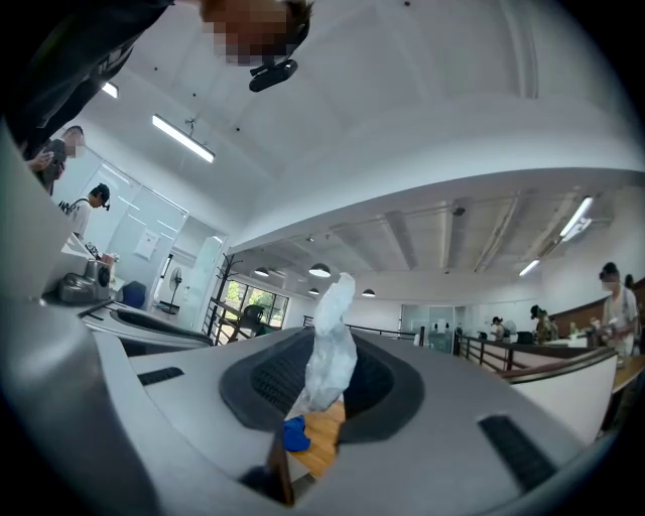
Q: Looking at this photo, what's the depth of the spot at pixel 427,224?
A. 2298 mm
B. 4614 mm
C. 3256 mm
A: C.
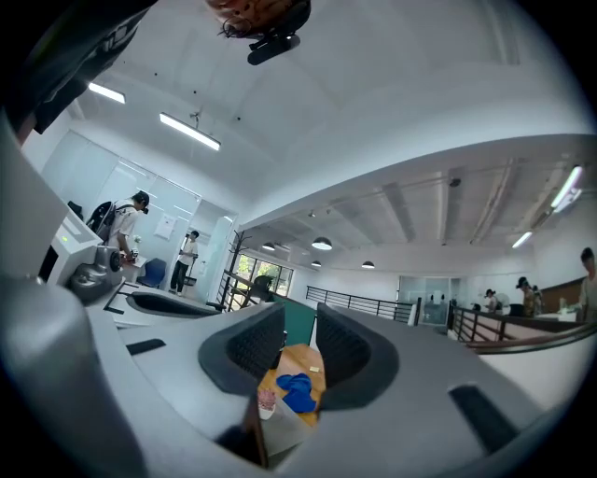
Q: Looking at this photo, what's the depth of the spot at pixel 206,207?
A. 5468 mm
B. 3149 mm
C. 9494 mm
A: B.
